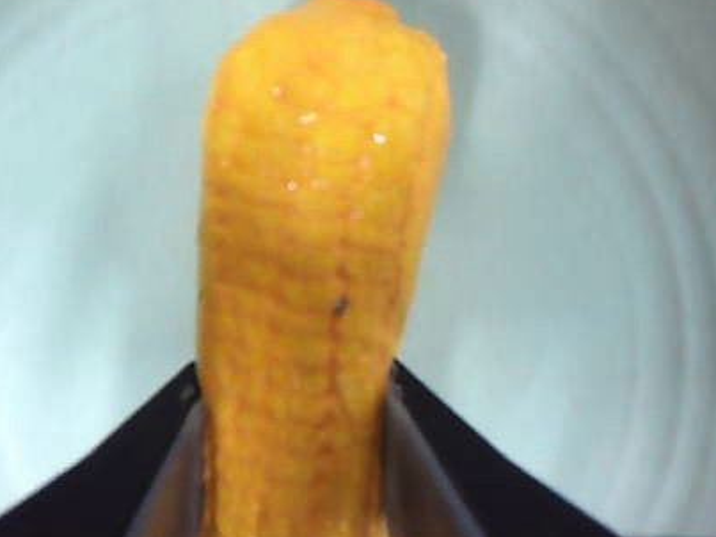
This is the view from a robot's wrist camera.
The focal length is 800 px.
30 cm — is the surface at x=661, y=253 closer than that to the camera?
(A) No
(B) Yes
B
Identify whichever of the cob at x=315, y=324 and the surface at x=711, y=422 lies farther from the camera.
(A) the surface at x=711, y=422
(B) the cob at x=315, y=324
A
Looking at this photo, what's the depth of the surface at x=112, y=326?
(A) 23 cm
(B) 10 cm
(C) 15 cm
C
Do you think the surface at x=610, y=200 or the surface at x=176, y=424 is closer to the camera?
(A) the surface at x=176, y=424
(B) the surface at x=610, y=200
A
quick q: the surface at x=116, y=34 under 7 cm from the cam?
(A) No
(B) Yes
A
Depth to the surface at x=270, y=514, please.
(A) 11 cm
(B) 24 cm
A
